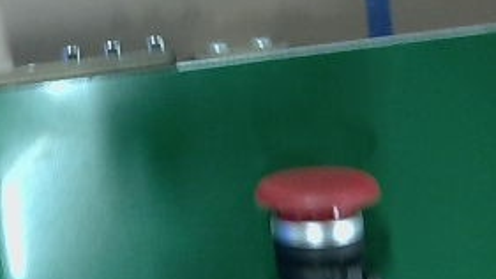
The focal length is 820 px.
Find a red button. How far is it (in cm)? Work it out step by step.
Pixel: (300, 193)
Edge pixels: (256, 193), (380, 193)
Size in the image = 380 - 256 = 124 px
True size ≈ 4.1 cm
Depth = focal length * true size / size in the image = 820 * 4.1 / 124 = 27.1 cm
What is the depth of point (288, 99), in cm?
27.6
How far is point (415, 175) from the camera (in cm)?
27.9
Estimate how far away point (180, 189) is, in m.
0.280
